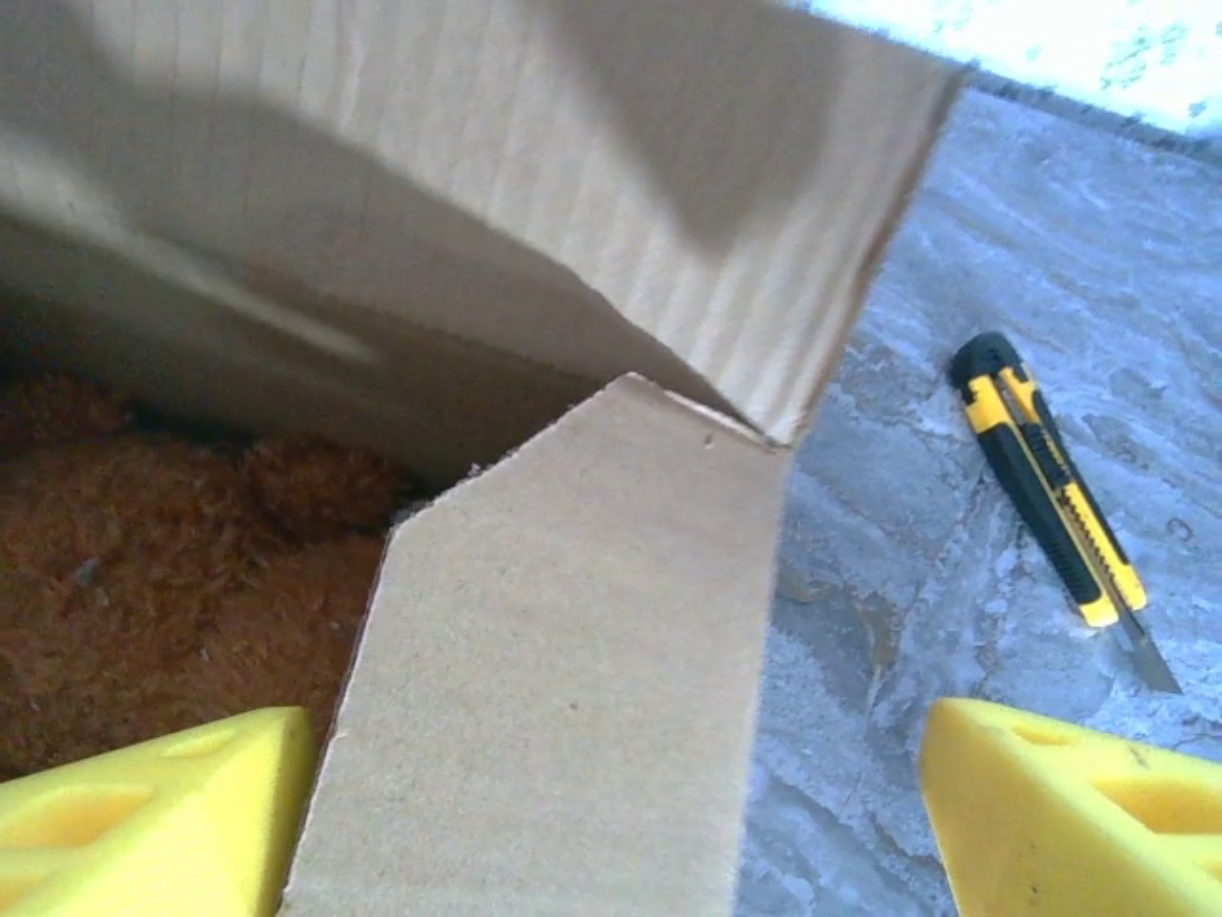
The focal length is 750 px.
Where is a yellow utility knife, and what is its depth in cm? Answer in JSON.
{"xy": [1060, 507], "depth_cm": 33.7}
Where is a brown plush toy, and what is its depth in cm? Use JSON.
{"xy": [134, 554], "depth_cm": 17.5}
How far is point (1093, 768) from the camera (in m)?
0.071
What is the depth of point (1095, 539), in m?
0.335
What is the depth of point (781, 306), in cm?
13.0
